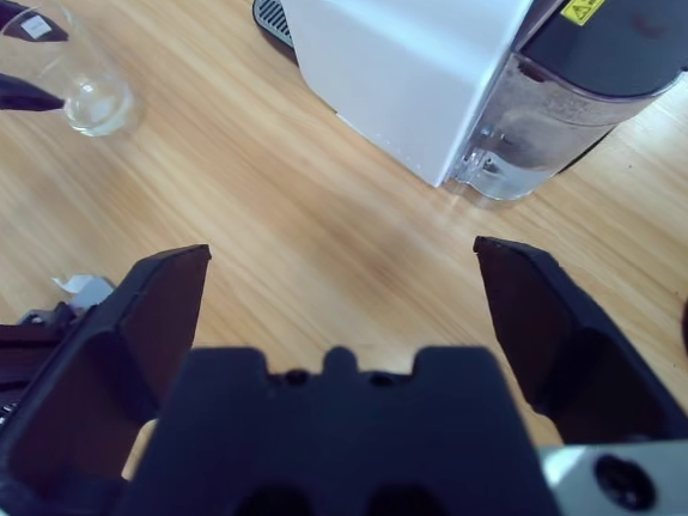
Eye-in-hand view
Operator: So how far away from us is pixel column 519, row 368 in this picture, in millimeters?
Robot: 94 millimeters.
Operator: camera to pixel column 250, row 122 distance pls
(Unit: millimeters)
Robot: 363 millimeters.
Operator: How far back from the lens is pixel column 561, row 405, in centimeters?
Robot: 8.2 centimeters.
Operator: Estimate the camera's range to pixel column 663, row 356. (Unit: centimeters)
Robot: 29.2 centimeters.
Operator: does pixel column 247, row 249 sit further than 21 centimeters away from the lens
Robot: Yes.
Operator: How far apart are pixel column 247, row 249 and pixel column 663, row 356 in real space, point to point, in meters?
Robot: 0.372 meters.
